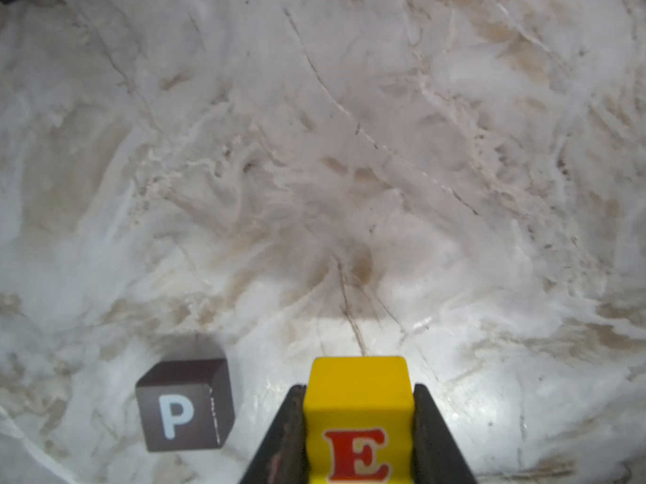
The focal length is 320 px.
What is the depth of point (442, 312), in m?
0.131
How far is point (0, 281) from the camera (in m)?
0.130
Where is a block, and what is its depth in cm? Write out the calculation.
Position in the image: (357, 404)
Edges: (306, 424), (412, 424)
Size in the image = 412 - 306 = 106 px
Real size ≈ 2.7 cm
Distance from the camera = focal length * real size / size in the image = 320 * 2.7 / 106 = 8.2 cm
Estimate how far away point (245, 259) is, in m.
0.128
